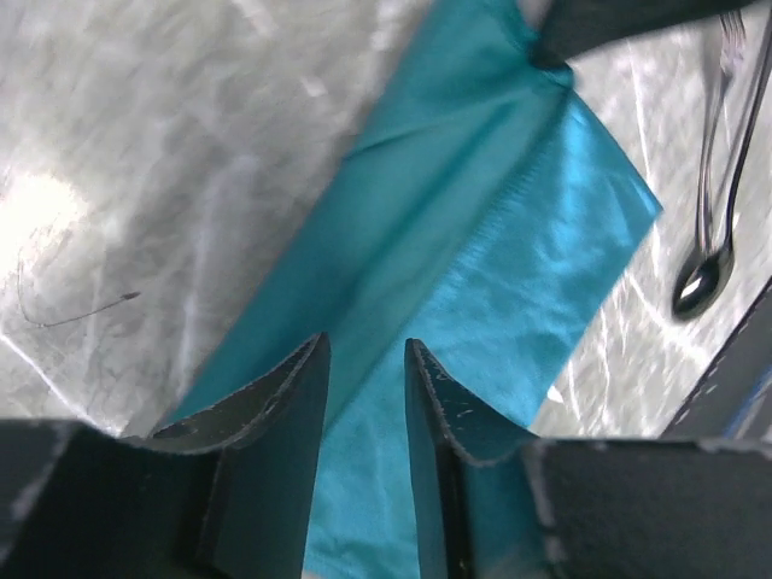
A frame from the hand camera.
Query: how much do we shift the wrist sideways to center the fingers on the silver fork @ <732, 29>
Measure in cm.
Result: right 20 cm
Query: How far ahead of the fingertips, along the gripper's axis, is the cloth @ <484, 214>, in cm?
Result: 7 cm
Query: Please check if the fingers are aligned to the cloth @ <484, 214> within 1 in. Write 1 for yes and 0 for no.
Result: 0
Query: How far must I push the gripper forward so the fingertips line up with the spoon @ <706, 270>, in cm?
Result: 12 cm
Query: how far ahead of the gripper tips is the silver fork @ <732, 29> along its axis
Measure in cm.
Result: 21 cm
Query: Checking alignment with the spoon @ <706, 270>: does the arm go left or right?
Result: right
